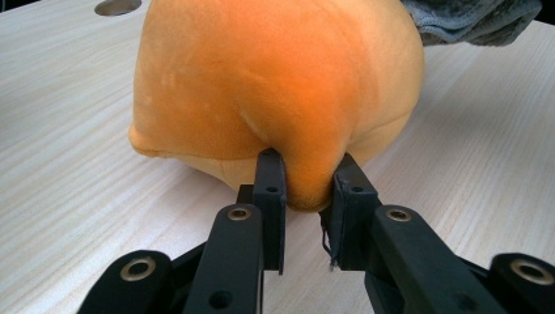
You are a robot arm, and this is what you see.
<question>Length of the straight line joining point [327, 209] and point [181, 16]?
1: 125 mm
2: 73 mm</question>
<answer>2: 73 mm</answer>
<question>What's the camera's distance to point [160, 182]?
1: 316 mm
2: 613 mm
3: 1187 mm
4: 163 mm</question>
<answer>4: 163 mm</answer>
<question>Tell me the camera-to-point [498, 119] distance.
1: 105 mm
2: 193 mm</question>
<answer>2: 193 mm</answer>
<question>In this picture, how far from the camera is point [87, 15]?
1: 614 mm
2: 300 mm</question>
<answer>2: 300 mm</answer>
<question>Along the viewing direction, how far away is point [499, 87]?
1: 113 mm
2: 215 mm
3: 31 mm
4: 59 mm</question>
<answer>2: 215 mm</answer>
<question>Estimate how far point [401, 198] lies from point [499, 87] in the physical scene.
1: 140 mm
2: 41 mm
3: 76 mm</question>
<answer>1: 140 mm</answer>
